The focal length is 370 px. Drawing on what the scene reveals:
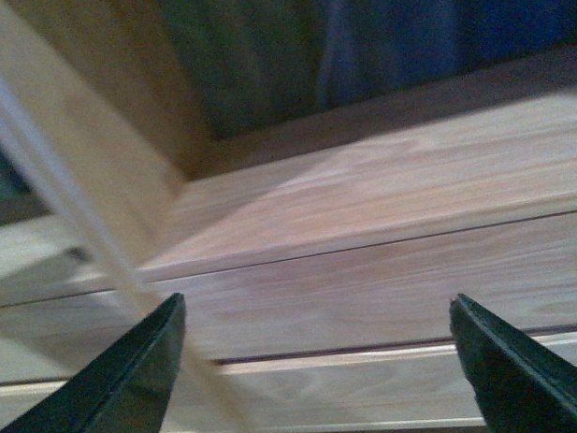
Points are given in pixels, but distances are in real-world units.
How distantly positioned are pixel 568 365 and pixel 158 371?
8.4 centimetres

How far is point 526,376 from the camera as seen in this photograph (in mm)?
71

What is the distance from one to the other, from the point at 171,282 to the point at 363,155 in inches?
9.64

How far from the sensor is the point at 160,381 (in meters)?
0.08

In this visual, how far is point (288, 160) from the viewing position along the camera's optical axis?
0.48 metres

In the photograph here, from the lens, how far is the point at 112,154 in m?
0.36

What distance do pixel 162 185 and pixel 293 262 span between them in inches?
7.89

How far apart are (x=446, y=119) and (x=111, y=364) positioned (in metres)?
0.44

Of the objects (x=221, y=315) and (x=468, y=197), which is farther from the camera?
(x=221, y=315)

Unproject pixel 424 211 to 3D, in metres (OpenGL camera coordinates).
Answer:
(0.107, 0.004, -0.295)

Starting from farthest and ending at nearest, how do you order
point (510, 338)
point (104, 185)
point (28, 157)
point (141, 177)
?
1. point (141, 177)
2. point (104, 185)
3. point (28, 157)
4. point (510, 338)

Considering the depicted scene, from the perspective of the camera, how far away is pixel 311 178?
0.41m

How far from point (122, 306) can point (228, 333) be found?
119 millimetres

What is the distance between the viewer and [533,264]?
302 mm

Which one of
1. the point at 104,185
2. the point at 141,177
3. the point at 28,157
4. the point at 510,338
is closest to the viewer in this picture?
the point at 510,338

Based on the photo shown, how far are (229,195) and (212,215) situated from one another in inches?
1.67

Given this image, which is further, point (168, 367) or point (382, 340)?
point (382, 340)

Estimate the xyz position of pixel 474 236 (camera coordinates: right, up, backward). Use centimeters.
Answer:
(14.6, -1.5, -29.1)

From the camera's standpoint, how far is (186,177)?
1.656 feet

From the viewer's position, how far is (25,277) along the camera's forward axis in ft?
1.41

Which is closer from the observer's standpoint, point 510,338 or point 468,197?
point 510,338

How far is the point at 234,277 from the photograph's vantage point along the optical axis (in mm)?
348

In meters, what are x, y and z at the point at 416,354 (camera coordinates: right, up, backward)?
(0.136, -0.147, -0.390)
